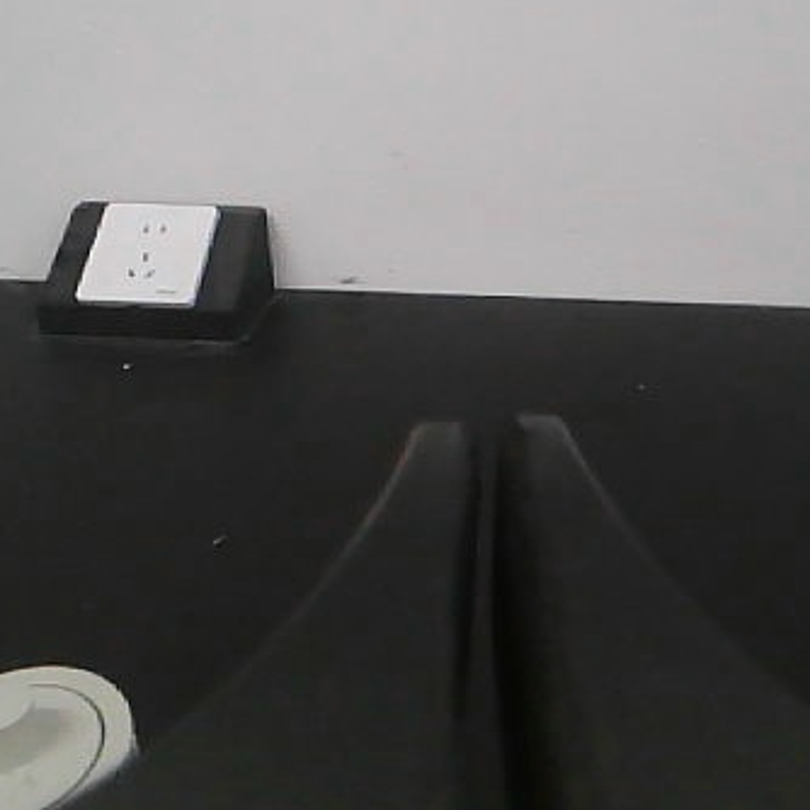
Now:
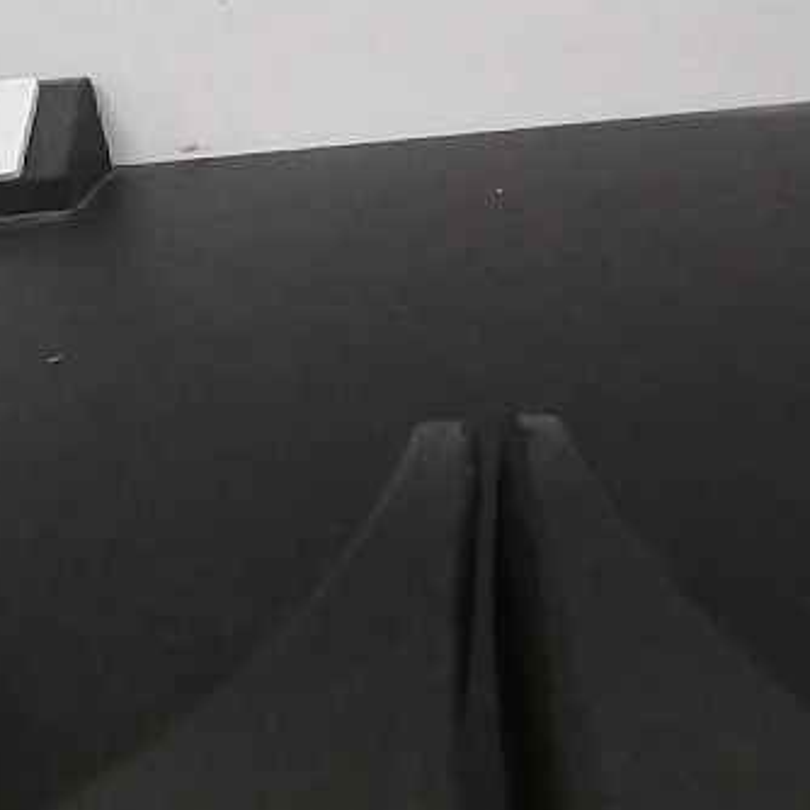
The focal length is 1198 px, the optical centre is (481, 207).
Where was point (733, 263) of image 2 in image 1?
out of view
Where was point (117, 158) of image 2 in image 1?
[280, 283]
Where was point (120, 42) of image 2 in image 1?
[297, 178]
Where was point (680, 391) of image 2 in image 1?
[809, 701]
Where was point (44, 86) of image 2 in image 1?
[223, 213]
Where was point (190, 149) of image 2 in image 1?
[348, 281]
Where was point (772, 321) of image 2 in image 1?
out of view
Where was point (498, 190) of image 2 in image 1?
[642, 385]
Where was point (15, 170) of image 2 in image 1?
[190, 300]
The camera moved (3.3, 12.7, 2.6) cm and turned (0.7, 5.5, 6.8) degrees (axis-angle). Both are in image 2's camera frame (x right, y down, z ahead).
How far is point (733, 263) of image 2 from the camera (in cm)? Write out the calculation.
In image 1: out of view, so can't triangulate
Depth ≈ 62.3 cm
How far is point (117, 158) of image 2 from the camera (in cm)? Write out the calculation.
In image 1: (280, 283)
Lens distortion: small
Corrected for the turn = (280, 283) rotated by (-0.7, -5.5, -6.8) degrees = (171, 330)
Disparity in y = 330 − 158 = 172 px
Pixels from centre = 330 − 207 = 123 px
Depth = (focal length × move down − pixels from centre × move ahead) / disparity = (1198 × 12.7 − 123 × 2.6) / 172 = (15214.6 − 319.8) / 172 = 14894.8 / 172 = 86.6 cm
